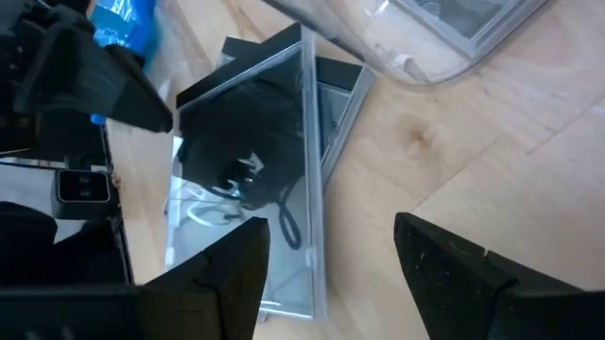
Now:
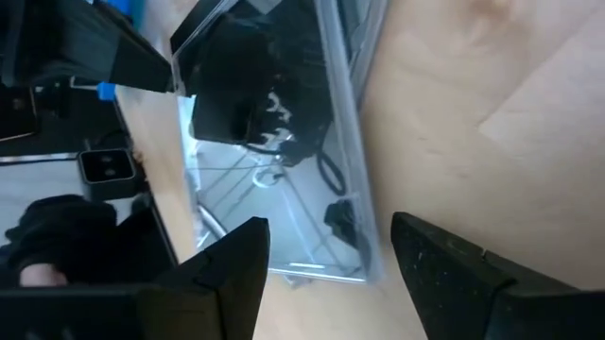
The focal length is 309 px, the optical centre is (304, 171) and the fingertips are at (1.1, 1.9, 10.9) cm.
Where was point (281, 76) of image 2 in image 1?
[266, 141]
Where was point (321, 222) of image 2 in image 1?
[282, 270]
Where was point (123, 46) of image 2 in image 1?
[128, 90]
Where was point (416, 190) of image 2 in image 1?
[361, 255]
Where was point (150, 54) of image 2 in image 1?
[152, 100]
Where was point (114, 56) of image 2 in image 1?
[118, 96]
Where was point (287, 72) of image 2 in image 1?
[271, 139]
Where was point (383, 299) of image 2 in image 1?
[323, 339]
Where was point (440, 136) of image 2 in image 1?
[382, 217]
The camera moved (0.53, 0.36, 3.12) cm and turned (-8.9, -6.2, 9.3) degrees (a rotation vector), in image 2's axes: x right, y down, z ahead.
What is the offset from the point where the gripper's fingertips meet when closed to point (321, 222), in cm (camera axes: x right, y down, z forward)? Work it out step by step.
In image 1: (282, 270)
Lens distortion: small
Corrected for the turn = (282, 270) rotated by (8.9, 6.2, -9.3) degrees = (327, 219)
Shift in x = 327 - 321 = 6 px, too small to triangulate
Depth ~ 13.3 cm
Right of the camera = (x - centre x) * depth / focal length = (321 - 304) * 13.3 / 309 = 0.7 cm
Down from the camera = (y - centre y) * depth / focal length = (222 - 171) * 13.3 / 309 = 2.2 cm
Offset = (right, down, depth) - fingertips = (0.7, 2.2, 13.3) - (1.1, 1.9, 10.9) = (-0.4, 0.3, 2.4) cm
Between the fingers? no
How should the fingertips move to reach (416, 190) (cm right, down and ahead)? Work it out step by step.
In image 1: (361, 255)
Lens distortion: small
Corrected for the turn = (361, 255) rotated by (8.9, 6.2, -9.3) degrees = (403, 194)
Shift in x = 403 - 416 = -13 px
Pixels from centre = 403 - 304 = 99 px
Depth = (focal length * move right - pixels from centre * move ahead) / shift = (309 * 0.53 - 99 * 3.12) / (-13) = (163.77 - 308.88) / (-13) = -145.11 / (-13) = 11.2 cm
Right of the camera = (x - centre x) * depth / focal length = (416 - 304) * 11.2 / 309 = 4.1 cm
Down from the camera = (y - centre y) * depth / focal length = (190 - 171) * 11.2 / 309 = 0.7 cm
Offset = (right, down, depth) - fingertips = (4.1, 0.7, 11.2) - (1.1, 1.9, 10.9) = (3.0, -1.2, 0.3) cm
Between the fingers? maybe
